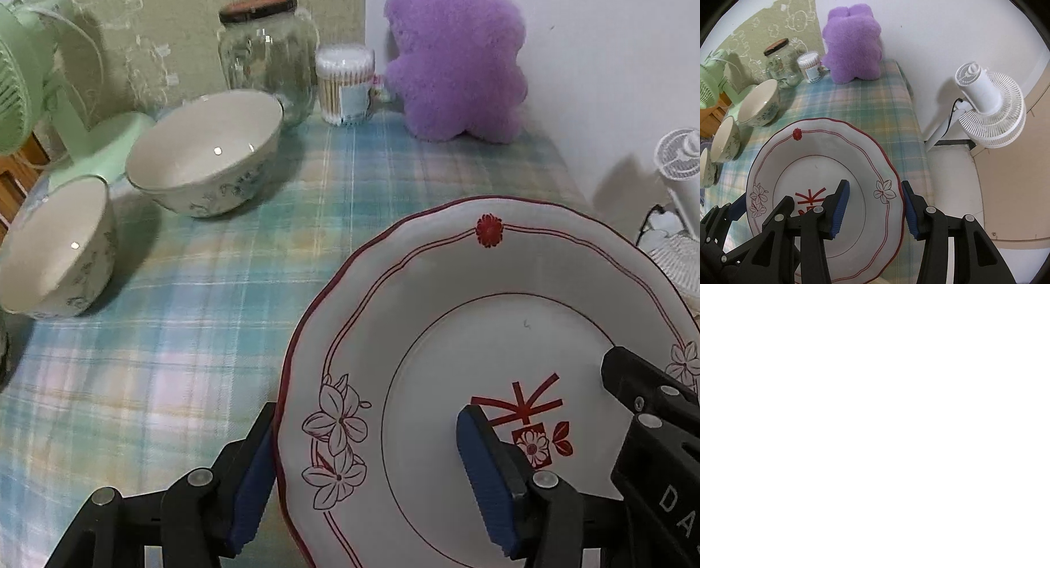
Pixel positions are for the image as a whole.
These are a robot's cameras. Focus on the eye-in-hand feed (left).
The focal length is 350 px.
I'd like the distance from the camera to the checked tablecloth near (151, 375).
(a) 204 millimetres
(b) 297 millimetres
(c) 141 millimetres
a
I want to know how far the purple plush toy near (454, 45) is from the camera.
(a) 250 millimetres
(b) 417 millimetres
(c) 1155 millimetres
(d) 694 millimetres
a
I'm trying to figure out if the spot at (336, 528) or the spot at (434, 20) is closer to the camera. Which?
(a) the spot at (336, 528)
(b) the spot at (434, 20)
a
